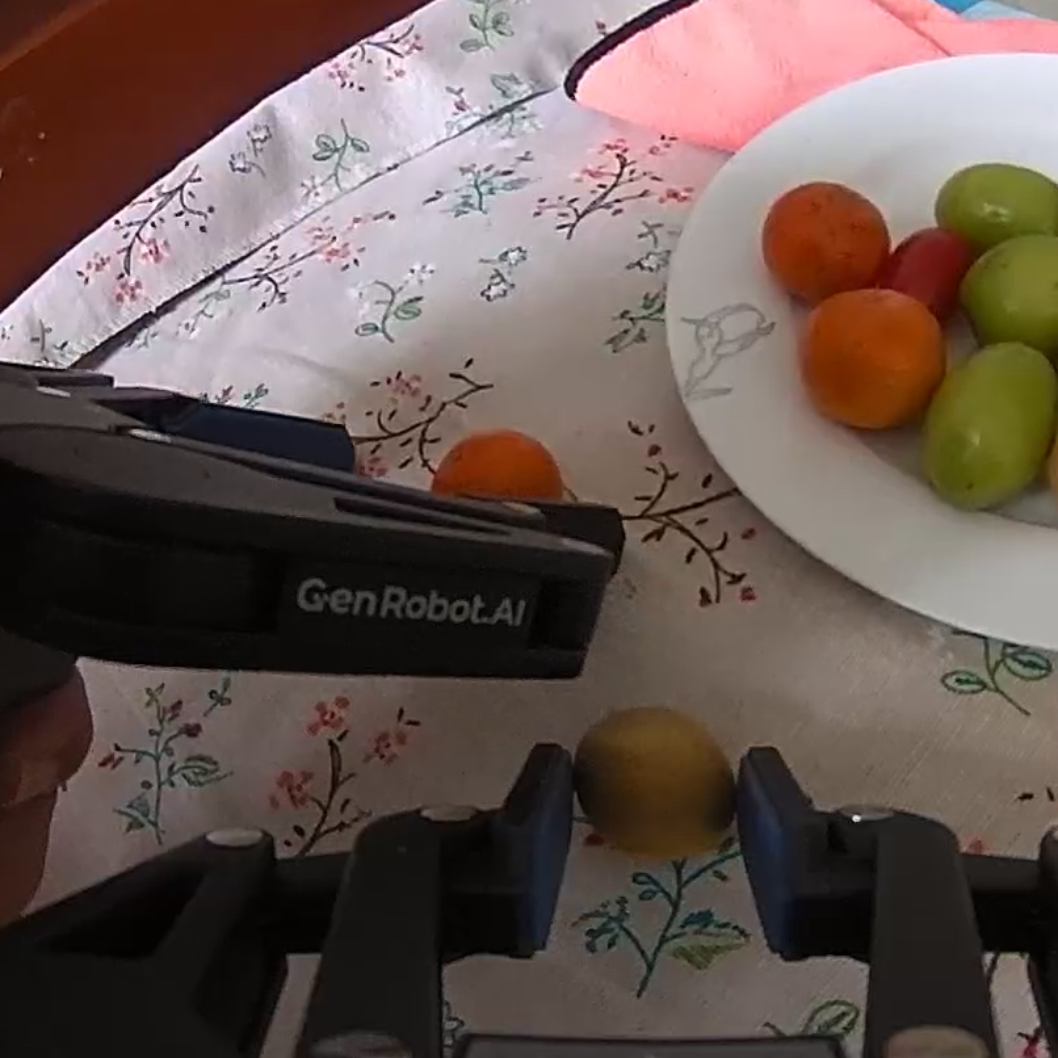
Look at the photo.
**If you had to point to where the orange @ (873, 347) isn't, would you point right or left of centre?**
left

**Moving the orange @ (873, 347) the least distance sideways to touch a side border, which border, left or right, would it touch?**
right

